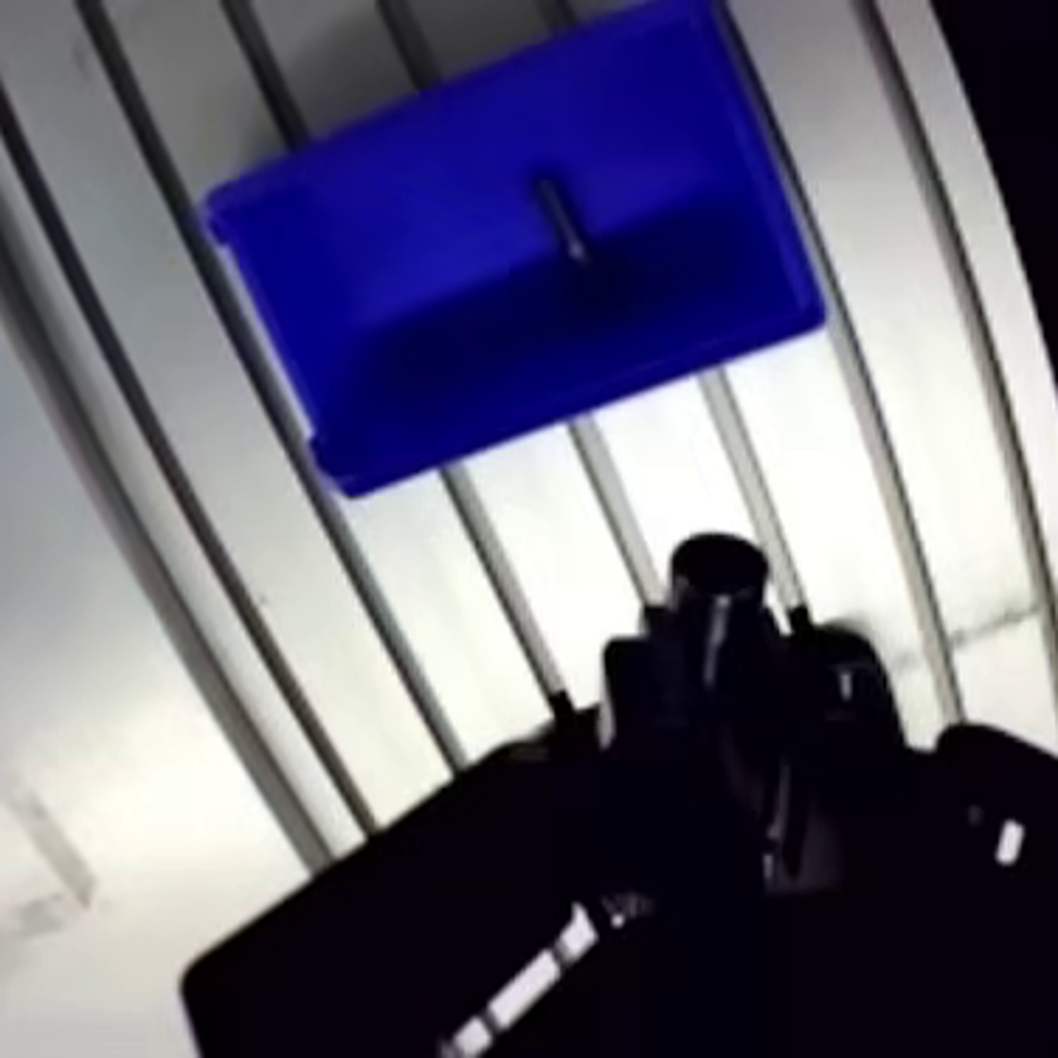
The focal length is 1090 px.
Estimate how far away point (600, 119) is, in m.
0.342
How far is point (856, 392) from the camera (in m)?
0.379
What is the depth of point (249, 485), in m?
0.401
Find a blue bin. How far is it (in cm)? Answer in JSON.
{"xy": [519, 251], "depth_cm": 36.2}
